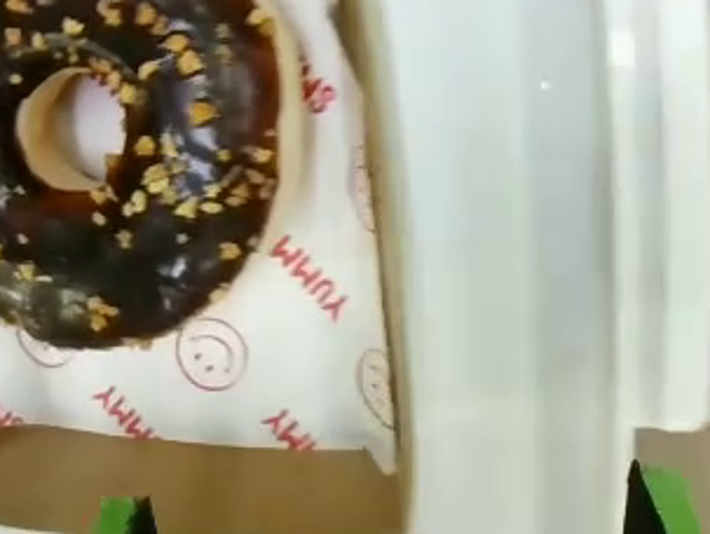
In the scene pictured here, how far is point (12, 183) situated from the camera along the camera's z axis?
6.29 inches

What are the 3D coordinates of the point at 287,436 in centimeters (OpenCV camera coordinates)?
(-1.6, 4.1, 19.9)

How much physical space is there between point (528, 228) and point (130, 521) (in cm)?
10.1

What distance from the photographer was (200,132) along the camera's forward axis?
0.147 m

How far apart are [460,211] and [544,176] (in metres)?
0.020

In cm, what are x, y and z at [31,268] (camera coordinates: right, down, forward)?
(-6.3, 0.0, 15.8)

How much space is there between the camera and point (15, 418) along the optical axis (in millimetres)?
213

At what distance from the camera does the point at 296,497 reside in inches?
7.29

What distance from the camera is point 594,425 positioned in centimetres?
18.6

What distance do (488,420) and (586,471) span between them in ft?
0.087

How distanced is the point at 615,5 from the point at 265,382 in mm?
114

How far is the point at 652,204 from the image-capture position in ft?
0.497

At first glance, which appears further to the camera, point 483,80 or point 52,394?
point 52,394

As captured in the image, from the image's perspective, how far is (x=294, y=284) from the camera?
19.0 centimetres

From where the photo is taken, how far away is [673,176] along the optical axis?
14.7 centimetres

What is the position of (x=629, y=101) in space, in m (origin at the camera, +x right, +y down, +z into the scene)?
(0.050, -0.030, 0.148)

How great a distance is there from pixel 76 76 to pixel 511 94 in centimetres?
9.7

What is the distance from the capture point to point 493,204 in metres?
0.177

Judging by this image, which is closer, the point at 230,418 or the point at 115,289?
the point at 115,289

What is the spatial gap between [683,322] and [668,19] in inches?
2.24
